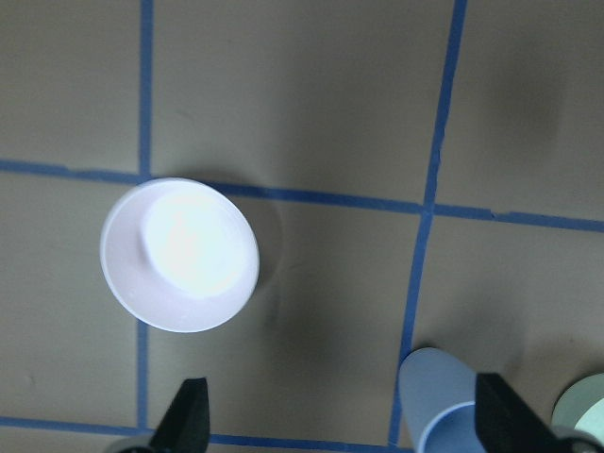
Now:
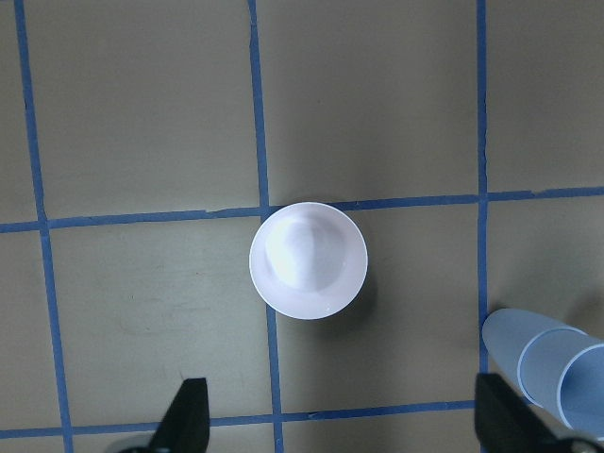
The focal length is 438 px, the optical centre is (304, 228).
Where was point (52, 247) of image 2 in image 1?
out of view
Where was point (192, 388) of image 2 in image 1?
on the gripper
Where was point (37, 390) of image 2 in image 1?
out of view
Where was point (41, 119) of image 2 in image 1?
out of view
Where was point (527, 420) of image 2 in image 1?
on the gripper
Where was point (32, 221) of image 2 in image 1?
out of view
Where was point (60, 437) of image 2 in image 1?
out of view
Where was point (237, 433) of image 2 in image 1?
out of view
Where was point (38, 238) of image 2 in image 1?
out of view
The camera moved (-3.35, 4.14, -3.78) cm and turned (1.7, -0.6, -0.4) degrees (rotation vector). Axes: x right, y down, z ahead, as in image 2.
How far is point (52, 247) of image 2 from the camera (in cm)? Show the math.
In image 1: out of view, so can't triangulate
Depth ≈ 47.5 cm
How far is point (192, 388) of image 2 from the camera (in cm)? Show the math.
In image 1: it moves with the camera, so can't triangulate
Depth ≈ 13.7 cm
